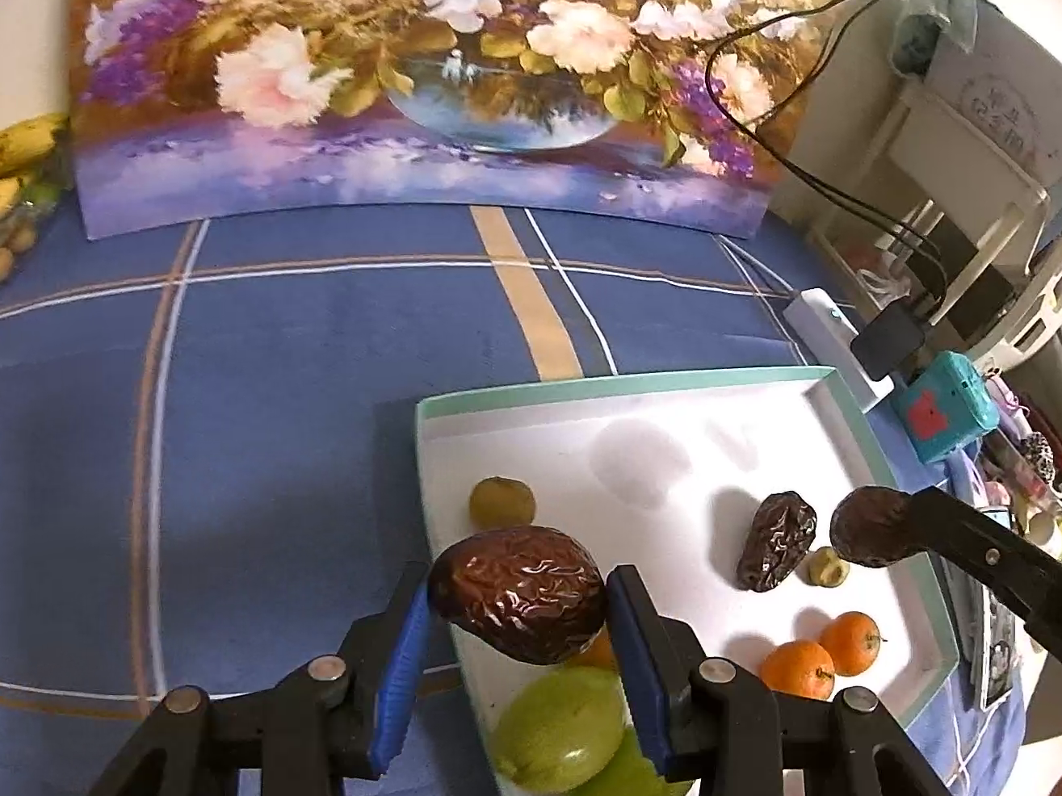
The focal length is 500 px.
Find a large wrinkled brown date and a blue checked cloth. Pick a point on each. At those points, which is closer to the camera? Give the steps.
Large wrinkled brown date: pixel (520, 615), depth ≈ 10.1 cm
Blue checked cloth: pixel (185, 441), depth ≈ 19.0 cm
Comparison: 10.1 < 19.0
Answer: large wrinkled brown date
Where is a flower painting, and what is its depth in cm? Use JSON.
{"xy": [427, 54], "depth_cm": 24.0}
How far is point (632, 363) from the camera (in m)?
0.281
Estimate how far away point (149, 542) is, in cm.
16.4
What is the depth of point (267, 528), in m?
0.184
